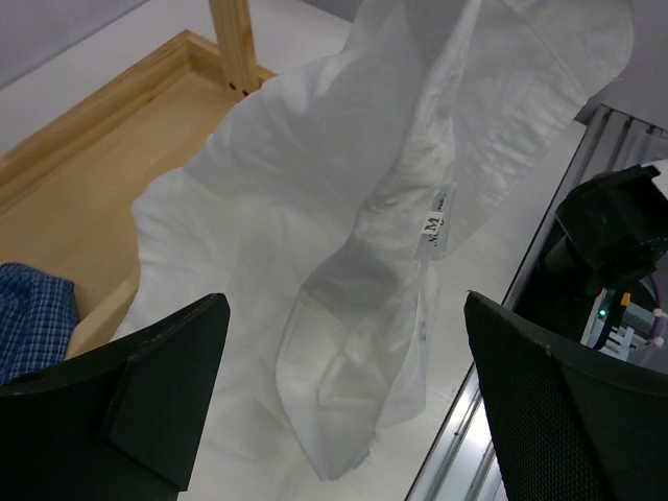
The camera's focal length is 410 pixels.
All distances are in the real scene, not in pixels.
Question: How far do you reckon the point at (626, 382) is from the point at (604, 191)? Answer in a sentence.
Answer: Measured in 3D, the distance from the point at (626, 382) to the point at (604, 191) is 32.1 cm.

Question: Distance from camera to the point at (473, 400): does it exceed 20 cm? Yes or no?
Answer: yes

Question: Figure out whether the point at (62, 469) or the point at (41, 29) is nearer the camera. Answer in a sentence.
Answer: Of the point at (41, 29) and the point at (62, 469), nearest the camera position is the point at (62, 469).

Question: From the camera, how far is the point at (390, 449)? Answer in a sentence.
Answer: From where the picture was taken, the point at (390, 449) is about 36.0 cm away.

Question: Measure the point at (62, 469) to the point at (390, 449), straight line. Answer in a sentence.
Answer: The Euclidean distance from the point at (62, 469) to the point at (390, 449) measures 33.7 cm.

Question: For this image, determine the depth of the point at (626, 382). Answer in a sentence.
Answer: The z-distance from the camera to the point at (626, 382) is 7.0 cm.

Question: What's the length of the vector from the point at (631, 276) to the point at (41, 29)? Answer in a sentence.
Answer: Going straight from the point at (631, 276) to the point at (41, 29) covers 80.3 cm.

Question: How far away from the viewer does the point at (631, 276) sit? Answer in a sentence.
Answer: In this image, the depth of the point at (631, 276) is roughly 33.0 cm.

